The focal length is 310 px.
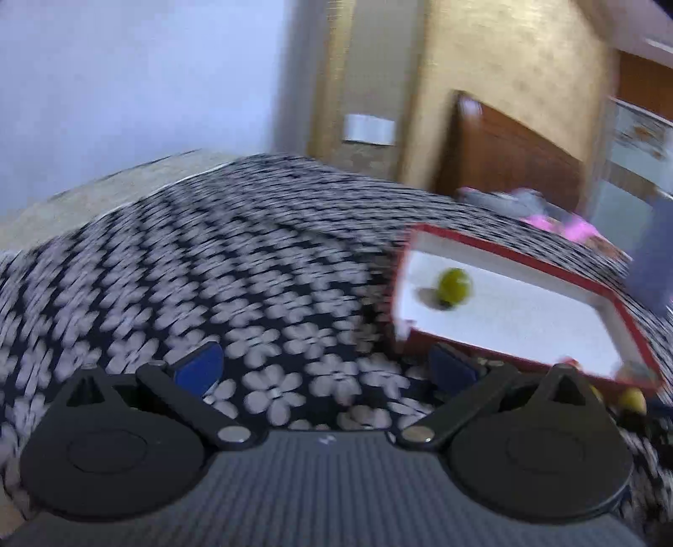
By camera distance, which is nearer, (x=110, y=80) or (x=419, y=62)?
(x=110, y=80)

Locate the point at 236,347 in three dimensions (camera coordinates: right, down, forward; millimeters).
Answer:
(-58, 52, 194)

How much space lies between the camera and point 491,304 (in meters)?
0.295

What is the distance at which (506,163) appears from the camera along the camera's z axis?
1278 mm

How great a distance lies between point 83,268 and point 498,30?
1723 millimetres

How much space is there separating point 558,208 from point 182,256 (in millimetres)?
1960

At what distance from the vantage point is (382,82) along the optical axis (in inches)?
35.51

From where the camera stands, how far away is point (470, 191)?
44.76 inches

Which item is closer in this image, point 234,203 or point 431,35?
point 234,203

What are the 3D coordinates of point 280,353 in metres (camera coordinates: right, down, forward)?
(-0.030, 0.056, 0.199)

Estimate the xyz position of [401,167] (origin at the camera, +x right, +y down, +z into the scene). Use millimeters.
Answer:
(278, -369, 1091)

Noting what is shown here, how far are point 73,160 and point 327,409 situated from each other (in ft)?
2.763

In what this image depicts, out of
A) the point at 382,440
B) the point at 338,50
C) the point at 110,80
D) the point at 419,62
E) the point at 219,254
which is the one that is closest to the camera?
the point at 382,440

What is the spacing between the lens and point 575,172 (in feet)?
5.805

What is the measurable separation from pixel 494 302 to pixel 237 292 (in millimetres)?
257

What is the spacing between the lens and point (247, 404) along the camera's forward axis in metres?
0.158

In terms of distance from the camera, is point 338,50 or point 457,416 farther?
point 338,50

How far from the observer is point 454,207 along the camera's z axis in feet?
1.971

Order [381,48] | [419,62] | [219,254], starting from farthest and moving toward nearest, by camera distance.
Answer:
[419,62], [381,48], [219,254]

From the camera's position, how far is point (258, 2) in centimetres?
66.6

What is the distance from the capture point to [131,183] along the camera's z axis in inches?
18.05

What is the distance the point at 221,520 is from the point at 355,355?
177mm

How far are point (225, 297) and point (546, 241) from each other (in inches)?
24.63
